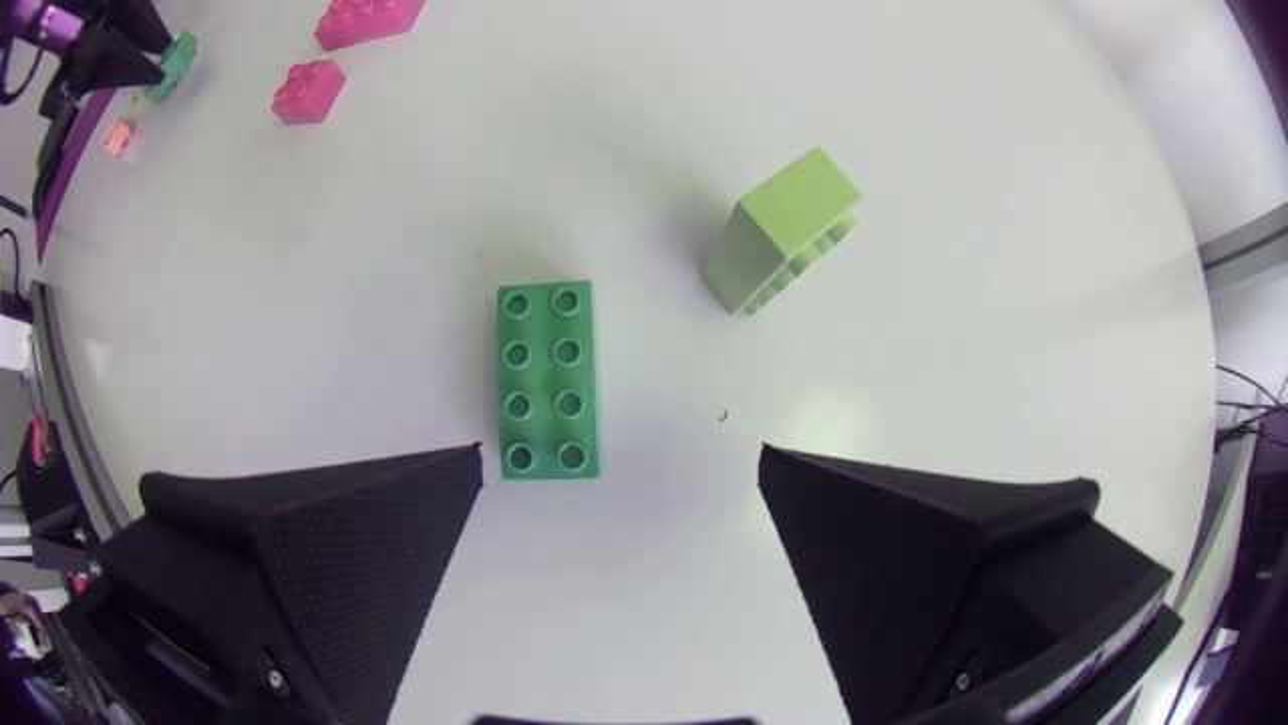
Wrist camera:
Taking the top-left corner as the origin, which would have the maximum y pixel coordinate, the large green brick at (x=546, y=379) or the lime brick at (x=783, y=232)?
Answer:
the large green brick
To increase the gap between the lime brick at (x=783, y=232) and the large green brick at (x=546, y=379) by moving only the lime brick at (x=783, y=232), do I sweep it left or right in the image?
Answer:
right
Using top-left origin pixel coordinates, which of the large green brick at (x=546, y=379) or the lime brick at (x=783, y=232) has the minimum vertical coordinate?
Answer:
the lime brick
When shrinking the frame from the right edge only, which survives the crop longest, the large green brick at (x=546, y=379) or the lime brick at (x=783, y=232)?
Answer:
the large green brick
